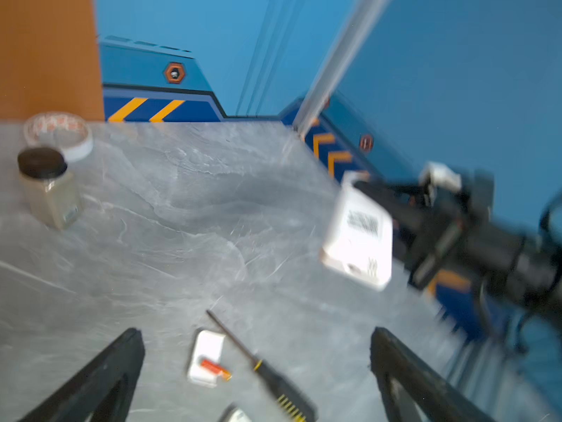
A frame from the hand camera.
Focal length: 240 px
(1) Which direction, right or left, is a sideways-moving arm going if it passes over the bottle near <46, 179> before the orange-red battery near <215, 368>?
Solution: Right
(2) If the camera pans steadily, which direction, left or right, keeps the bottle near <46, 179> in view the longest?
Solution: Left
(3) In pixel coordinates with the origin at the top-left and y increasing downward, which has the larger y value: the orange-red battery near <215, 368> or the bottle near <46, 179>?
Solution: The orange-red battery
